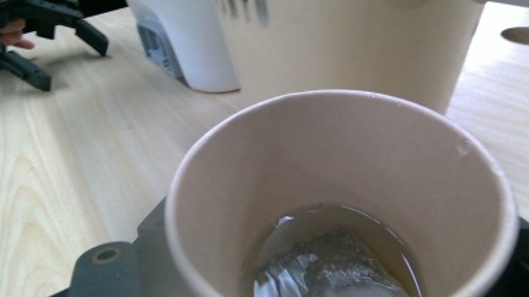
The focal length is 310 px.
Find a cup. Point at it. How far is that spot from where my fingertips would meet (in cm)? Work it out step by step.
Where the fingertips would meet: at (315, 187), depth ≈ 11.2 cm
Cup: at (357, 149), depth ≈ 11.1 cm
Forward = object depth - fingertip depth = 11.1 - 11.2 = -0.1 cm
Right of the fingertips ≈ 1.5 cm
Down from the fingertips ≈ -1.4 cm
Distance = √(forward² + right² + down²) = √((-0.1)² + 1.5² + (-1.4)²) = 2.1 cm
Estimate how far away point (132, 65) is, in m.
0.352
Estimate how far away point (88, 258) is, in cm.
6.3
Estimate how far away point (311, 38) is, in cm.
13.0
